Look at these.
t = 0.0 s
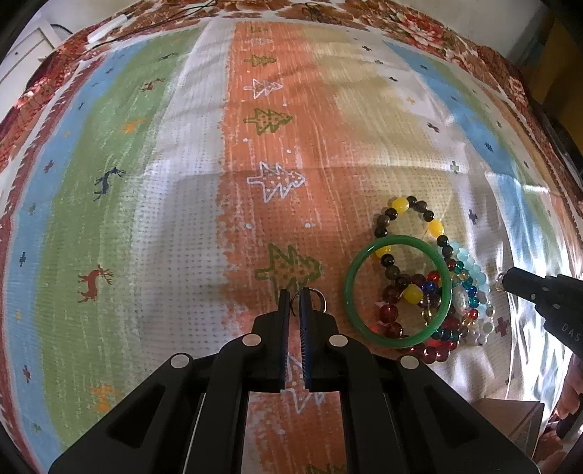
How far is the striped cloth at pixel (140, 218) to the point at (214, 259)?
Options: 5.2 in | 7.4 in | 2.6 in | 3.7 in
2.6 in
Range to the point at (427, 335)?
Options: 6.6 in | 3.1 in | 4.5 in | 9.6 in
4.5 in
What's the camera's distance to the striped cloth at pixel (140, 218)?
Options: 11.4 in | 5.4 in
5.4 in
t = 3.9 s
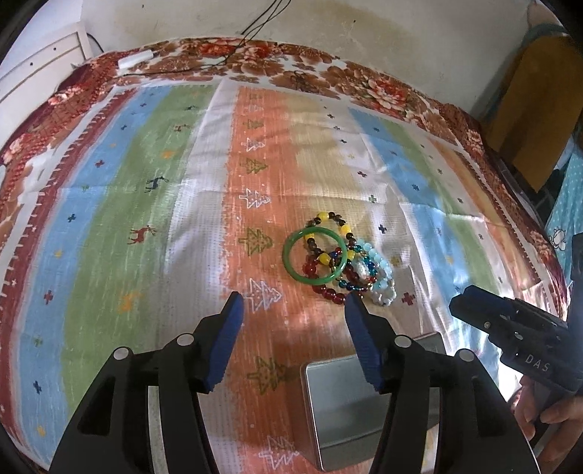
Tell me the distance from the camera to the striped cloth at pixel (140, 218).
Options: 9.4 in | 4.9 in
9.4 in
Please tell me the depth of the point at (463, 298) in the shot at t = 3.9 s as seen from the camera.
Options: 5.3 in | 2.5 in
5.3 in
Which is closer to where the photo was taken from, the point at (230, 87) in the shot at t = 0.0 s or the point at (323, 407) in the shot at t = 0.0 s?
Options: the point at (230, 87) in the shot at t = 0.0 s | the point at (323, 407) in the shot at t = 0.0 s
the point at (323, 407) in the shot at t = 0.0 s
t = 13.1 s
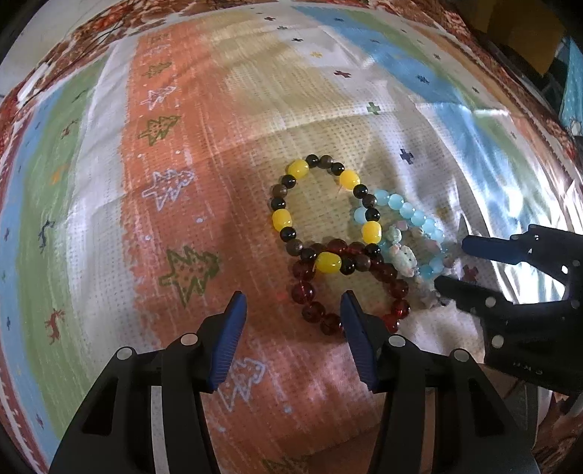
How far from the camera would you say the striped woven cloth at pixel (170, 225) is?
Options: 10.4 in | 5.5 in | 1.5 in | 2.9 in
5.5 in
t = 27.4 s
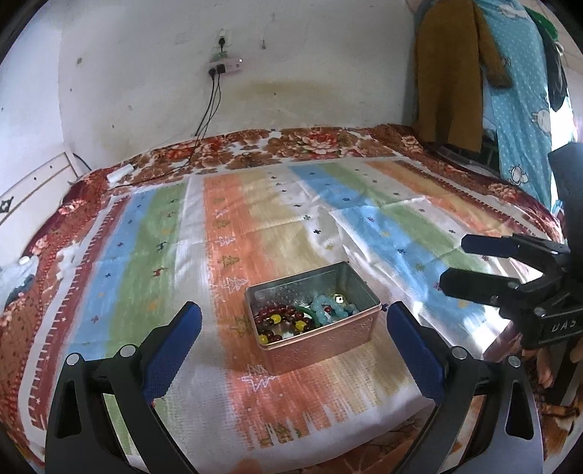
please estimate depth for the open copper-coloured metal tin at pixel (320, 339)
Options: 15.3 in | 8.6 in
8.6 in
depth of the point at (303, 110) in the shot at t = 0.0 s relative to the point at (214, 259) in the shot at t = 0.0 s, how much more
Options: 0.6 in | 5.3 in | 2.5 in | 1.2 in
2.5 in
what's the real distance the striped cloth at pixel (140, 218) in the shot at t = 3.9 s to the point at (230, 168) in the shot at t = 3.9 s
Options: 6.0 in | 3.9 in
6.0 in
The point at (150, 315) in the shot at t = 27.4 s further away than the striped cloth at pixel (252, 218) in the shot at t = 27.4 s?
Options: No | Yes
No
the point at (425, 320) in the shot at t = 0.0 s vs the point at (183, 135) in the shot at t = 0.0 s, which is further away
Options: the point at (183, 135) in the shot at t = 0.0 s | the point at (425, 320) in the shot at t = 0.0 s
the point at (183, 135) in the shot at t = 0.0 s
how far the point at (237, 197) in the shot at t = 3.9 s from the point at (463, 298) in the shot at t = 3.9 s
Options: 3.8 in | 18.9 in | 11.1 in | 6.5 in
11.1 in
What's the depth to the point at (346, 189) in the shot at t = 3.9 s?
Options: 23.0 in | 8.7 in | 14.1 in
14.1 in
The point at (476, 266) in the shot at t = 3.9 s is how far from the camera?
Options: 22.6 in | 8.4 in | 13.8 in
13.8 in
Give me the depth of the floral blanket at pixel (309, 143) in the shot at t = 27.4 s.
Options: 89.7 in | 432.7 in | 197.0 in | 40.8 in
40.8 in
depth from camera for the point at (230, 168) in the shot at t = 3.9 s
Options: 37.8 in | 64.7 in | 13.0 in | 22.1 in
13.0 in
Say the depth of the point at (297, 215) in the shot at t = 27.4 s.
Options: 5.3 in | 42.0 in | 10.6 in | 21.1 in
21.1 in
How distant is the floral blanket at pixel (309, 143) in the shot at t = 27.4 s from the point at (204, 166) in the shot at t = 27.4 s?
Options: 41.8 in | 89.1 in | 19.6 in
19.6 in
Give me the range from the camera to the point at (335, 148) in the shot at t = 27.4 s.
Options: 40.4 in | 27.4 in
40.4 in
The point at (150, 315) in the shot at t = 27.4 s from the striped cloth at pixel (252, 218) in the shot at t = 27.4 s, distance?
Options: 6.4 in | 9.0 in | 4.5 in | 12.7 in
12.7 in
